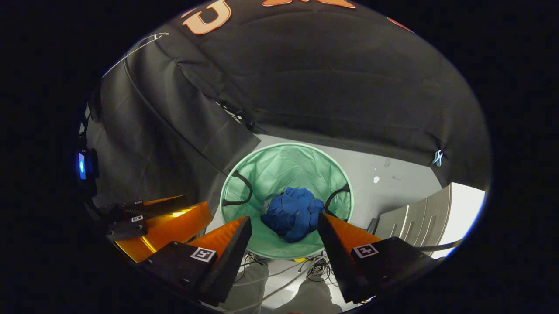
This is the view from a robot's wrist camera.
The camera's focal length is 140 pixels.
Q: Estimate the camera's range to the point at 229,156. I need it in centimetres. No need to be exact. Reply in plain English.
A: The estimated depth of the point at 229,156 from the camera is 110 cm.
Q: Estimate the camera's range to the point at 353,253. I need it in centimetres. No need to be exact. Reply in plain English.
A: The estimated depth of the point at 353,253 from the camera is 7 cm.
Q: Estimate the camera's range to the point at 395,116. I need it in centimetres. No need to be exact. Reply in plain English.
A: The estimated depth of the point at 395,116 from the camera is 55 cm.
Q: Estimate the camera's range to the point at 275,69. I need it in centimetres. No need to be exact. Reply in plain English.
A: The estimated depth of the point at 275,69 from the camera is 58 cm.
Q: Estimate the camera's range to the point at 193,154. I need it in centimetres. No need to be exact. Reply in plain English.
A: The estimated depth of the point at 193,154 from the camera is 81 cm.
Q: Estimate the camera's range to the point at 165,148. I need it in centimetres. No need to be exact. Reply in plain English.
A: The estimated depth of the point at 165,148 from the camera is 68 cm.
